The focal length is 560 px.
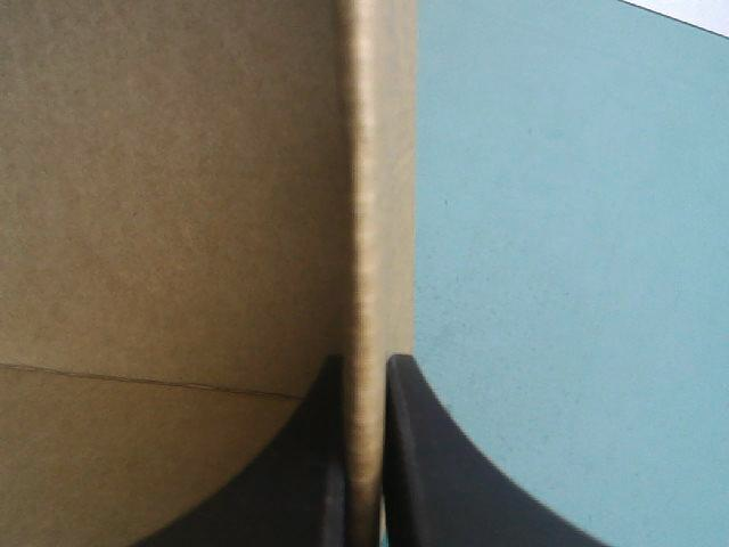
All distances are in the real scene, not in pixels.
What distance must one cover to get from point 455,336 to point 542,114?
0.602ft

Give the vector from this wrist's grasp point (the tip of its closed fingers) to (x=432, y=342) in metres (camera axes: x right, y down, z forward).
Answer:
(0.046, 0.033, 0.260)

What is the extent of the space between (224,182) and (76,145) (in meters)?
0.043

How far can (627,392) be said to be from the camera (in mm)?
388

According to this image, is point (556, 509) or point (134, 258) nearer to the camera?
point (134, 258)

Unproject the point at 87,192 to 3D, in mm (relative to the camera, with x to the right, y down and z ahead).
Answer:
(-78, -16, 161)

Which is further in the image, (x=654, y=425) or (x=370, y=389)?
(x=654, y=425)

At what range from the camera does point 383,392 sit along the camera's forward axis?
91 millimetres

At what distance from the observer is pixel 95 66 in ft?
0.501

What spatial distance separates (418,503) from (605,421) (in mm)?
361

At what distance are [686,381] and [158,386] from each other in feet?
1.194

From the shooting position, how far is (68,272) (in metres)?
0.168

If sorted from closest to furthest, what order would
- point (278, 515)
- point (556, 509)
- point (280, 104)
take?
point (278, 515) → point (280, 104) → point (556, 509)

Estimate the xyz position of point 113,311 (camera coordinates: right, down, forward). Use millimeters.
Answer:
(-75, 20, 170)

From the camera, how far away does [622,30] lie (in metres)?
0.454

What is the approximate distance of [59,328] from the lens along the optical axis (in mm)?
174

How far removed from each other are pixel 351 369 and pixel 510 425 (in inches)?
12.63

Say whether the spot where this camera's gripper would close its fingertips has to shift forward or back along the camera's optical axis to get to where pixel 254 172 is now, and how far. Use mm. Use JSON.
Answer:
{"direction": "forward", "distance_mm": 31}

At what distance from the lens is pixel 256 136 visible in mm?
151

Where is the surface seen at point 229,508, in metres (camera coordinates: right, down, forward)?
(-0.015, 0.030, 0.066)

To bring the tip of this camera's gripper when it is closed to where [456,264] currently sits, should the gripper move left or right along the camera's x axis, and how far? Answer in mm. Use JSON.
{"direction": "right", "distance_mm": 64}

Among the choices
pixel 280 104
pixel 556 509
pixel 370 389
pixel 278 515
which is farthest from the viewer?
pixel 556 509

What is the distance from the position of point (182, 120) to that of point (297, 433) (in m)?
0.099

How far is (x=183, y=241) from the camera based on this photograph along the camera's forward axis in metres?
0.162

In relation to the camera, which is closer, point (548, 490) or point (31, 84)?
point (31, 84)

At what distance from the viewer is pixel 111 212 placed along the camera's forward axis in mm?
162

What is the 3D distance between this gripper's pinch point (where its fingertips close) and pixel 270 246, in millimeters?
57
